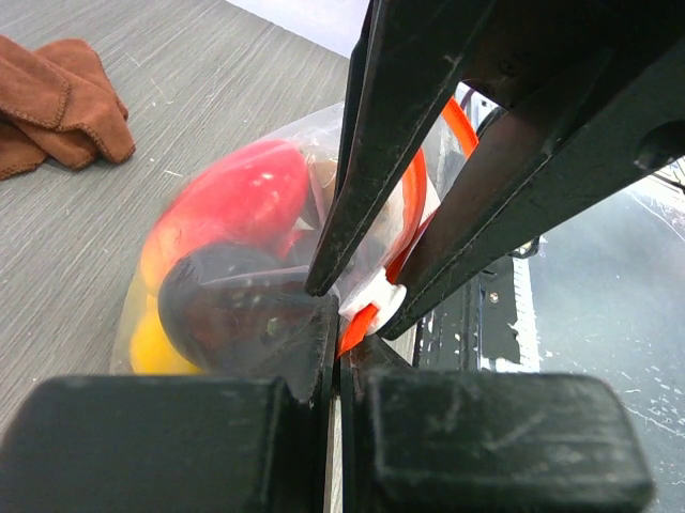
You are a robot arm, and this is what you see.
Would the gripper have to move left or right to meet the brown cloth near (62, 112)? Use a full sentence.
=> Relative to my fingers, the brown cloth is on my left.
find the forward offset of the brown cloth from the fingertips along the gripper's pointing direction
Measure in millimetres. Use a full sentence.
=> For the fingertips to be even with the brown cloth, the arm must advance 234 mm.
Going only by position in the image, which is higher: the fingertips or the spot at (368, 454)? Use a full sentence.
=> The fingertips are higher in the image.
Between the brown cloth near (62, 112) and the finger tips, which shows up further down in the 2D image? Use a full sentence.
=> The finger tips are further down in the 2D image.
